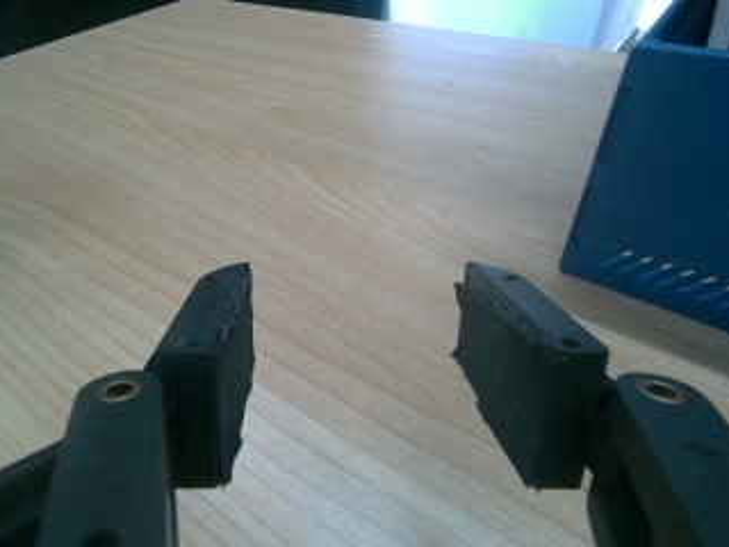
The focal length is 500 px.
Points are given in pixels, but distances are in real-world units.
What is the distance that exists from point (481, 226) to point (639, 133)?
8.0cm

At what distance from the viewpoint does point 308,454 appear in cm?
15.0

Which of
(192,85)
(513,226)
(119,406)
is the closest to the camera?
(119,406)

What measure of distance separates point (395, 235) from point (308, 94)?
176 millimetres

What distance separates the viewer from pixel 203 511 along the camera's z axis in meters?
0.136

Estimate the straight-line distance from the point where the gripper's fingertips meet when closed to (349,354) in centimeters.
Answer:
7.1

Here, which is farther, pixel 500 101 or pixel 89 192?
pixel 500 101

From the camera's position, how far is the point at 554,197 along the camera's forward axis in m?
0.253

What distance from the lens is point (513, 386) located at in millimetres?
84

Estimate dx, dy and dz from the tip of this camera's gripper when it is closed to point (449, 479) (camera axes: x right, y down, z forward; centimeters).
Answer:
(2.7, 5.3, 3.3)

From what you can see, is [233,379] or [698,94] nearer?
[233,379]

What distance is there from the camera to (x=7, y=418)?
156 millimetres

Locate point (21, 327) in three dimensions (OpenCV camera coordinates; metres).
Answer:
(-0.139, 0.022, 0.187)

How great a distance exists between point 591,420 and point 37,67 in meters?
0.531

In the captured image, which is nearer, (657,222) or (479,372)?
(479,372)

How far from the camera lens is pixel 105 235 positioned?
0.233 metres

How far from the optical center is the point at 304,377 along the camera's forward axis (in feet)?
0.562

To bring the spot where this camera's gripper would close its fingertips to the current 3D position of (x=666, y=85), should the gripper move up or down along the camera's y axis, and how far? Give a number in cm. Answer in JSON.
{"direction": "up", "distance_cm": 6.2}

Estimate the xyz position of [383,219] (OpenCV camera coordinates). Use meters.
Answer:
(0.009, -0.026, 0.241)

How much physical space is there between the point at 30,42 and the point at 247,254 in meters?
1.216

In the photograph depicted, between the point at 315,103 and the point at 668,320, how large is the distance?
0.819ft

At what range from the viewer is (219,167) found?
280 millimetres

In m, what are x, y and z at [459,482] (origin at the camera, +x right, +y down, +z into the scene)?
(0.027, 0.060, 0.145)

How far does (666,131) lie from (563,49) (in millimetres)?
291

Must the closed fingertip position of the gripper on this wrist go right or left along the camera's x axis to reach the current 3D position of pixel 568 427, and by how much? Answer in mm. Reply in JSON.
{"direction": "right", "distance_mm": 32}

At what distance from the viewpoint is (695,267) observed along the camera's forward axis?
183mm

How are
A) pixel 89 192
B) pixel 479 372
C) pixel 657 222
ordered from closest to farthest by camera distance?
pixel 479 372, pixel 657 222, pixel 89 192
